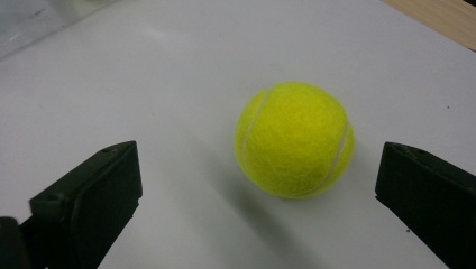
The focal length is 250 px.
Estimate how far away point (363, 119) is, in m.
0.188
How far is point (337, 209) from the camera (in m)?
0.161
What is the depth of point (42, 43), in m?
0.220
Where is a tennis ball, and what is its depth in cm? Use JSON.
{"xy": [294, 135], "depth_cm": 11.3}
